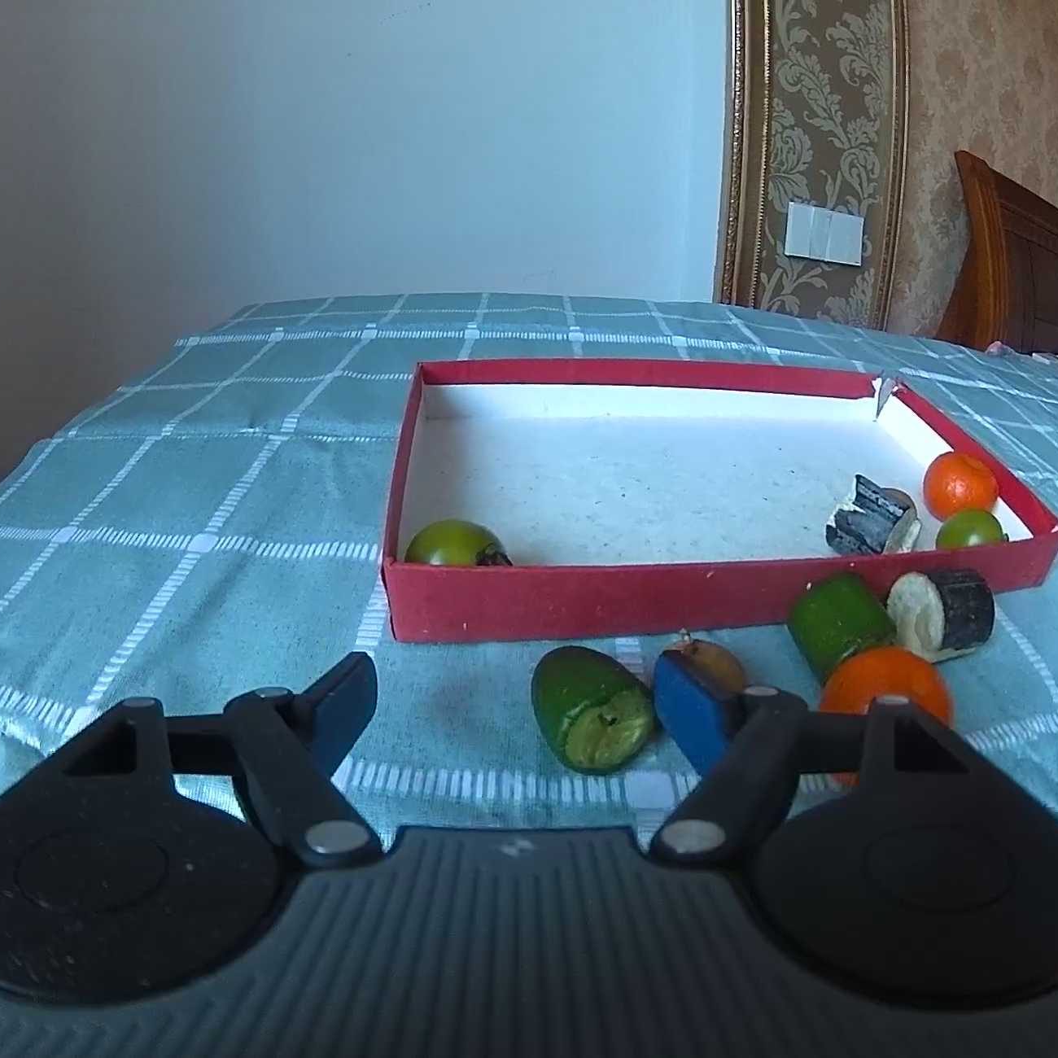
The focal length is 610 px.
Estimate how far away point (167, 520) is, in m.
0.26
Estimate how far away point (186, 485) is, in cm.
28.5
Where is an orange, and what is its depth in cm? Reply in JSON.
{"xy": [956, 483], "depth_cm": 25.0}
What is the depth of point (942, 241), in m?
0.94
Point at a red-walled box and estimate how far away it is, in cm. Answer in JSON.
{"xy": [644, 494], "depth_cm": 27.8}
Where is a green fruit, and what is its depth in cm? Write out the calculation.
Position in the image: (595, 714)
Opposite edges: (550, 748), (625, 667)
Apparent span = √((625 − 550)² + (748 − 667)²) = 110 px
Actual span ≈ 2.9 cm
Distance from the camera = focal length × actual span ÷ apparent span = 610 × 2.9 ÷ 110 = 16.1 cm
